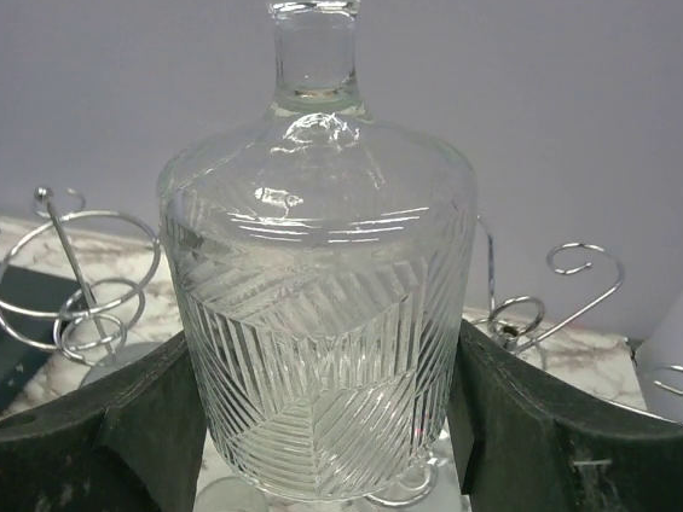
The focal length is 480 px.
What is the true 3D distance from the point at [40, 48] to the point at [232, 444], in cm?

71

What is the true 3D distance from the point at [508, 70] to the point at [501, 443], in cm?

52

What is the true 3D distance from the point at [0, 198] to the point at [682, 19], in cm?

100

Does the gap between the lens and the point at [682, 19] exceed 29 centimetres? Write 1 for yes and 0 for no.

1

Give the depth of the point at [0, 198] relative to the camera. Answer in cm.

83

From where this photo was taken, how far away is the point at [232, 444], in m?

0.11

